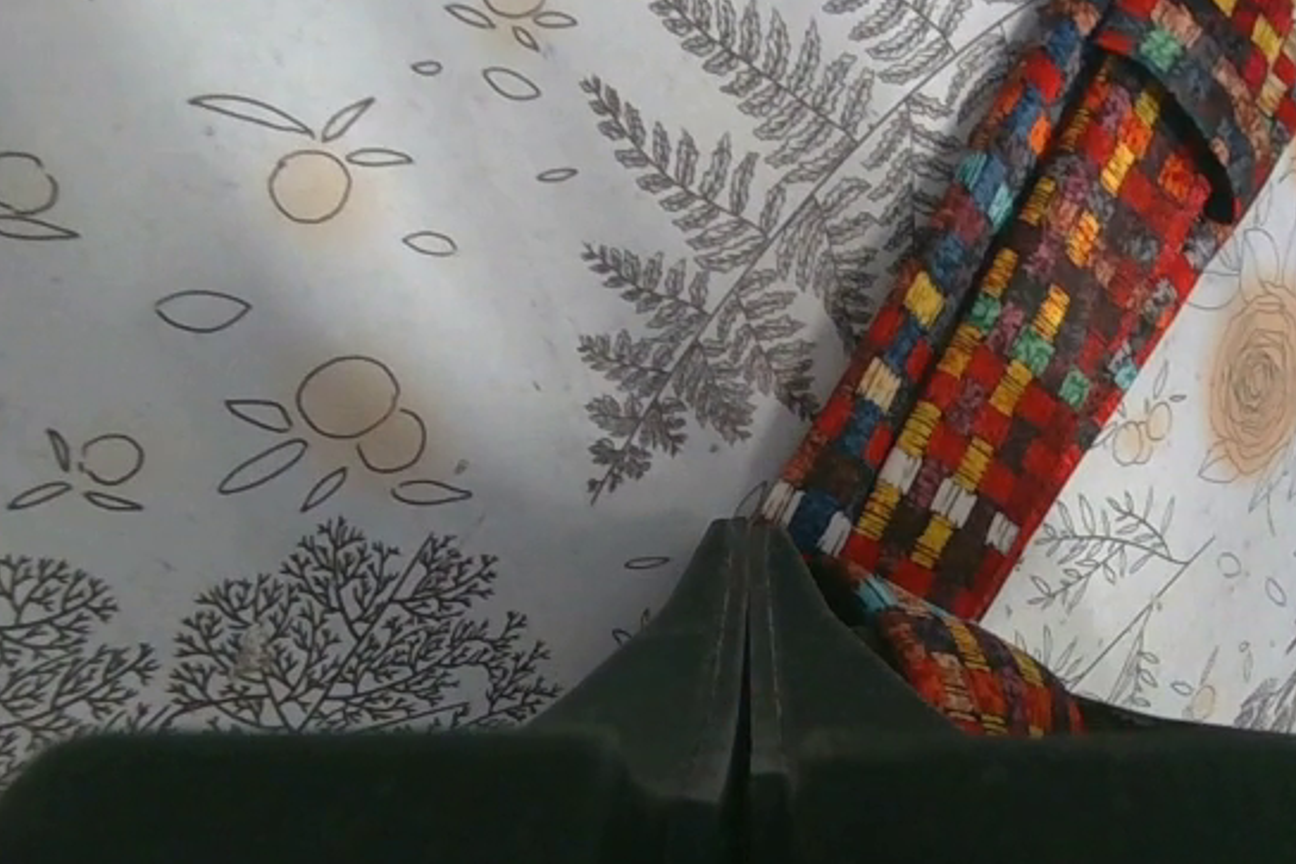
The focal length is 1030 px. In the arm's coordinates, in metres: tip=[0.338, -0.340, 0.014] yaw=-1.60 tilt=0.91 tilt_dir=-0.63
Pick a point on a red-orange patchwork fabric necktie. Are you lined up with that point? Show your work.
Red-orange patchwork fabric necktie: pixel (1204, 8)
Spot straight below the gripper: (733, 533)
Error right in the picture ≈ 0.091 m
Error up in the picture ≈ 0.086 m
Picture right, in the arm's axes = (cos(yaw), sin(yaw)) = (cos(-1.60), sin(-1.60)) = (-0.029, -1.000)
Picture up, in the arm's axes = (-sin(yaw), cos(yaw)) = (1.000, -0.029)
Move = error right × picture right + error up × picture up = 0.091 × (-0.029, -1.000) + 0.086 × (1.000, -0.029) = (0.083, -0.093) m
New position = tip + move = (0.338, -0.340) + (0.083, -0.093) = (0.421, -0.433) m
Distance to move = √(0.083² + (-0.093)²) = 0.125 m
Lined up (within 0.02 m)? 0.125 ≥ 0.02, so no
